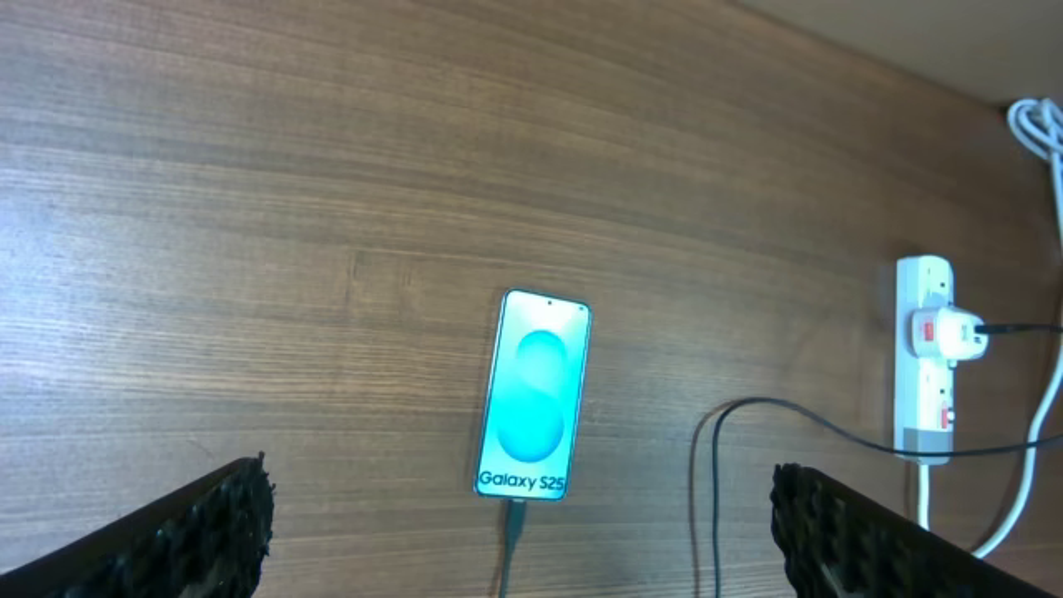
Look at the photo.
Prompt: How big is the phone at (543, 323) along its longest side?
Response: Around 145 millimetres

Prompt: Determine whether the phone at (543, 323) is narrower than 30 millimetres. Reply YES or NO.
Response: NO

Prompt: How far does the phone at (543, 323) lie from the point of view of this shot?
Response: Around 397 millimetres

